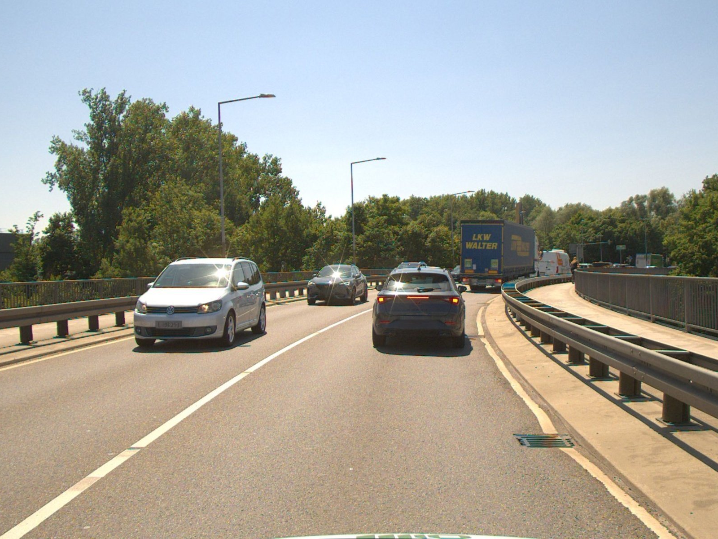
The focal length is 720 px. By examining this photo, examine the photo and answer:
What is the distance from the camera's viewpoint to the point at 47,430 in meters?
6.82

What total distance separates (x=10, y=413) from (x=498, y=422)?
4958 millimetres

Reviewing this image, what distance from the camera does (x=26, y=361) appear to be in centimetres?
1154

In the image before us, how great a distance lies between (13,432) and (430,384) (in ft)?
15.9

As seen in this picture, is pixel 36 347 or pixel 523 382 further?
pixel 36 347

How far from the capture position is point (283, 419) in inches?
287

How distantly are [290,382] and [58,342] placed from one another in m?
6.46

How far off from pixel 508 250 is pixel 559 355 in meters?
33.1

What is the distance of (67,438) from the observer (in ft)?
21.2

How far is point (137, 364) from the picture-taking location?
11.4 m

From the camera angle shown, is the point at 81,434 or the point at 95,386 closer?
the point at 81,434

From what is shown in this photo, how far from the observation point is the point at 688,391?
5.40 metres

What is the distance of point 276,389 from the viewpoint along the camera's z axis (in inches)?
350

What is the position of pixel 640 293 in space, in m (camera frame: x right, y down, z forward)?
(6.67, 0.55, 17.04)

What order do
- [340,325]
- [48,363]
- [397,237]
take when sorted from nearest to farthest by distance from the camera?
[48,363] < [340,325] < [397,237]

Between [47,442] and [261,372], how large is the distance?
4.26 metres

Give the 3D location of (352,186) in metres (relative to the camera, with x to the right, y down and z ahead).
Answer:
(-0.44, -5.80, 53.33)

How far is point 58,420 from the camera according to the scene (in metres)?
7.21

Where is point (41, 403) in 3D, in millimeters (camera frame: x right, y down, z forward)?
(-3538, 1422, 8166)

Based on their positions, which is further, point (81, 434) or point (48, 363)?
point (48, 363)

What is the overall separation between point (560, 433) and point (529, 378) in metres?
2.83

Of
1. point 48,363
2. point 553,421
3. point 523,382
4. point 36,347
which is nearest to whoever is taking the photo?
point 553,421

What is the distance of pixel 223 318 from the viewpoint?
44.4 ft
